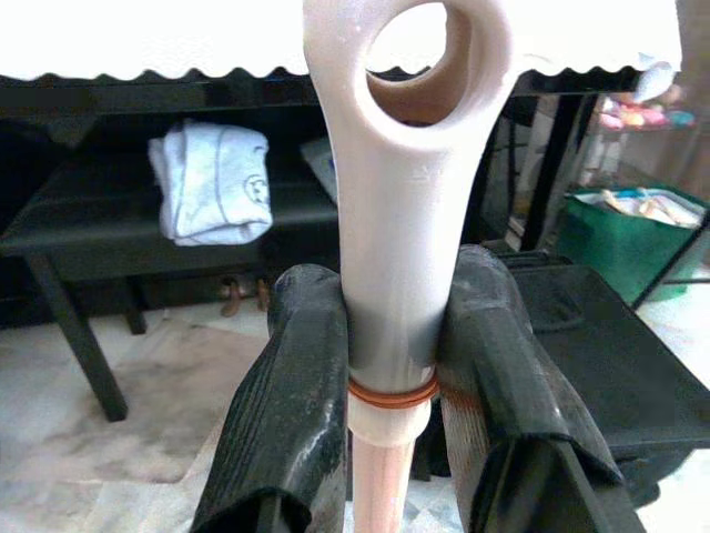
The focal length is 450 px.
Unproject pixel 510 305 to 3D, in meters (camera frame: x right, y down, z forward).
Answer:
(0.026, 0.007, 0.077)

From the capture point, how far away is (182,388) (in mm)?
951

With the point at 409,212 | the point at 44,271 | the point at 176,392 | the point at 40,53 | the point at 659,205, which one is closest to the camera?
the point at 409,212

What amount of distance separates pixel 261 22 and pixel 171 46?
12.1cm

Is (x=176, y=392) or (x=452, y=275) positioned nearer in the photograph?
(x=452, y=275)

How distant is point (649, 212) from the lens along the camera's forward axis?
1.157m

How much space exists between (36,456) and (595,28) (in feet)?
4.038

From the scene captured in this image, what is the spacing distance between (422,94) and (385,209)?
0.067 feet

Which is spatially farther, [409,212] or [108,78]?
[108,78]

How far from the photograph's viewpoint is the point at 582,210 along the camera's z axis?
1178mm

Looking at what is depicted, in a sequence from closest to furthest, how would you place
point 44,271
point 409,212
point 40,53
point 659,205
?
point 409,212 → point 40,53 → point 44,271 → point 659,205

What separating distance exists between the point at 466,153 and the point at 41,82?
69.1cm

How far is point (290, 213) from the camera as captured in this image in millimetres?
695

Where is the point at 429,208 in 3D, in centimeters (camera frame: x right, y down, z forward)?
(1.0, -0.8, 6.6)

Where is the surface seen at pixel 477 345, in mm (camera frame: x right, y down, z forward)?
(18, 13, 68)

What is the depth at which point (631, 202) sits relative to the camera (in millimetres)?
1209

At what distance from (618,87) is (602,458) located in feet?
2.908

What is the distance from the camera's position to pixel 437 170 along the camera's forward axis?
6.2 cm

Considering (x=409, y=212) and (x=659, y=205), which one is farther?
(x=659, y=205)

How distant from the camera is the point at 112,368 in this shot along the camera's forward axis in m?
0.988

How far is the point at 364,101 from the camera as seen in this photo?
0.195 feet

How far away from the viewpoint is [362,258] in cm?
7.6

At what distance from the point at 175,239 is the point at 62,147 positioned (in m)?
0.400
